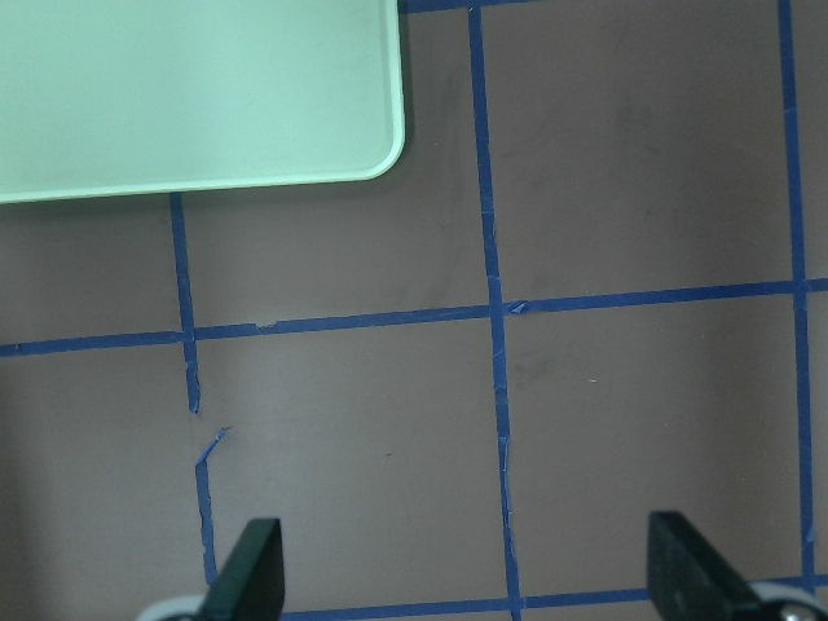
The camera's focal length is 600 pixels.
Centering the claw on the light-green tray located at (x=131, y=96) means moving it 23.5 cm left and 19.2 cm up.
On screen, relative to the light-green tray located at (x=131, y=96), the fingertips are lower.
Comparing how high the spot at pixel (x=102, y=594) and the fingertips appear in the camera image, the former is lower.
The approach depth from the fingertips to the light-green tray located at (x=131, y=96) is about 32.2 cm.
